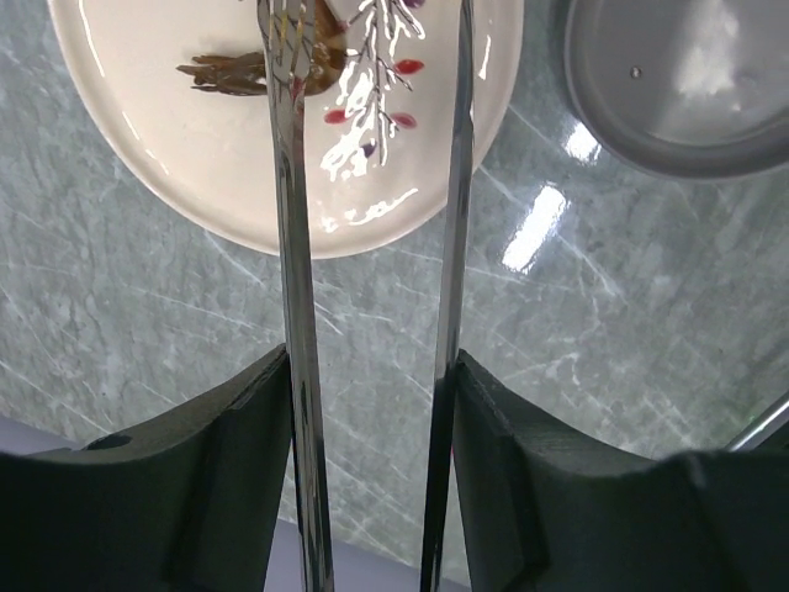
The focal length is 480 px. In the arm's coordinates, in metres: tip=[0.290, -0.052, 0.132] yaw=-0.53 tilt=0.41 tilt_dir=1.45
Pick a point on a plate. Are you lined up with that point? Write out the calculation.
Plate: pixel (199, 147)
Spot straight below the gripper: (420, 230)
Error right in the image ≈ -0.115 m
Error up in the image ≈ 0.036 m
Image right, in the arm's axes = (cos(yaw), sin(yaw)) = (cos(-0.53), sin(-0.53)) = (0.863, -0.506)
Image up, in the arm's axes = (-sin(yaw), cos(yaw)) = (0.506, 0.863)
Move = error right × image right + error up × image up = -0.115 × (0.863, -0.506) + 0.036 × (0.506, 0.863) = (-0.081, 0.089) m
Target = tip + move = (0.290, -0.052) + (-0.081, 0.089) = (0.209, 0.037) m
Length of the move = √((-0.081)² + 0.089²) = 0.120 m
Lined up (within 0.02 m)? 0.120 ≥ 0.02, so no
